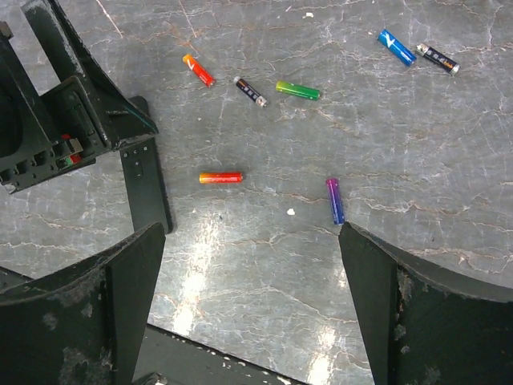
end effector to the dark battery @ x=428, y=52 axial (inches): 7.9
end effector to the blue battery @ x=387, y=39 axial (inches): 8.5
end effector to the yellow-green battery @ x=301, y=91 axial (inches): 7.4
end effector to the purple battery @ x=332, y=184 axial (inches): 4.4
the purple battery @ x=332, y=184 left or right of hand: right
